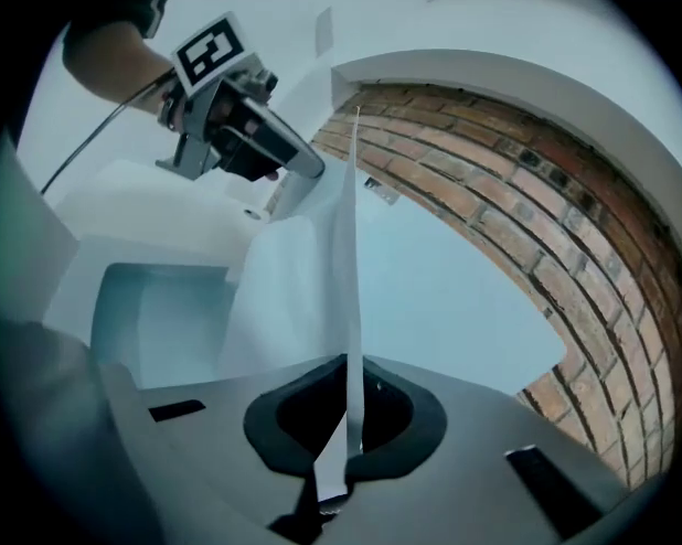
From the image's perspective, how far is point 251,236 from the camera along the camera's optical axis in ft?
1.49

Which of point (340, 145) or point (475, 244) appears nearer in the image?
point (475, 244)

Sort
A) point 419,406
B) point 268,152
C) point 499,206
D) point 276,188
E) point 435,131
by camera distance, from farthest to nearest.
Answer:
point 276,188
point 435,131
point 499,206
point 268,152
point 419,406

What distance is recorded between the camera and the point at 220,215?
1.378 ft

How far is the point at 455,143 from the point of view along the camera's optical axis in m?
0.26

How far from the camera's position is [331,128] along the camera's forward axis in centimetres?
53.4

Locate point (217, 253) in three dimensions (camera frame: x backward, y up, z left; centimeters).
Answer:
(-32.1, 4.3, 27.0)

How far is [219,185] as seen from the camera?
1.830ft

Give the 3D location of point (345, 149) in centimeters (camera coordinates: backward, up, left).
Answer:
(-45.5, 38.7, -1.2)

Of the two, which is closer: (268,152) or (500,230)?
(268,152)

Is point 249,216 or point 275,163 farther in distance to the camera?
point 249,216

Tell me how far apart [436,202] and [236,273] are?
1.384ft

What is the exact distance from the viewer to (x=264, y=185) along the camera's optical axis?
65.0 centimetres

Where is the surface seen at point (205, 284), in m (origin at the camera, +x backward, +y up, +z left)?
(-0.247, -0.019, 0.235)

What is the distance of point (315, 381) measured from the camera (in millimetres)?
71

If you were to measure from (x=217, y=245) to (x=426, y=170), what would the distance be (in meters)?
0.49

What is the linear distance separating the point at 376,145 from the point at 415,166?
15.4cm

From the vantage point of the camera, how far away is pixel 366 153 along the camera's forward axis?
40.1 cm

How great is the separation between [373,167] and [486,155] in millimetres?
260

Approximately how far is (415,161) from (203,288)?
1.602 ft

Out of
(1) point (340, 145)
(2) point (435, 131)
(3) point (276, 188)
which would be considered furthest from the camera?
(3) point (276, 188)

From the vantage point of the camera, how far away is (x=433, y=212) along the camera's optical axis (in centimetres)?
27.6

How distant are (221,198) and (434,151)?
65.1 cm
